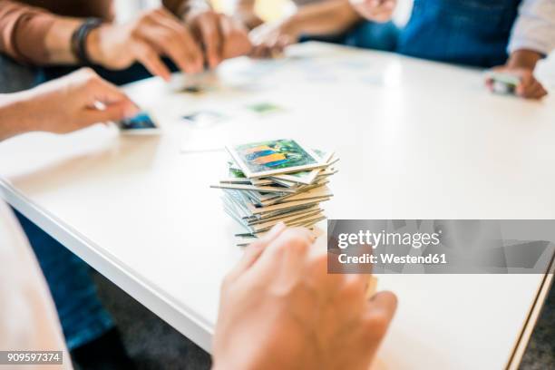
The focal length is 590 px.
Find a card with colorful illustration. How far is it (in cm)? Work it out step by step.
Pixel: (274, 158)
Edge pixels: (231, 156), (325, 161)
Size in the image = √((325 − 231)² + (161 − 156)²) = 94 px
Physical size ≈ 7.4 cm
Depth = focal length × physical size ÷ size in the image = 590 × 7.4 ÷ 94 = 46.4 cm
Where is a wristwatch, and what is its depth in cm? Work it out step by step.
Pixel: (82, 39)
Edge pixels: (77, 60), (90, 18)
Size in the image = √((90 − 77)² + (60 − 18)²) = 44 px
Physical size ≈ 5.5 cm
Depth = focal length × physical size ÷ size in the image = 590 × 5.5 ÷ 44 = 73.8 cm
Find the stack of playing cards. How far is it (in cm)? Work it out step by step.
Pixel: (276, 186)
Edge pixels: (224, 201), (334, 168)
Size in the image = √((334 − 224)² + (201 − 168)²) = 115 px
Physical size ≈ 8.9 cm
Depth = focal length × physical size ÷ size in the image = 590 × 8.9 ÷ 115 = 45.7 cm
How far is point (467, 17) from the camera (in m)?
0.907
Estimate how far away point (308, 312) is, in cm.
36.0
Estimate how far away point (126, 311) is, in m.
0.851
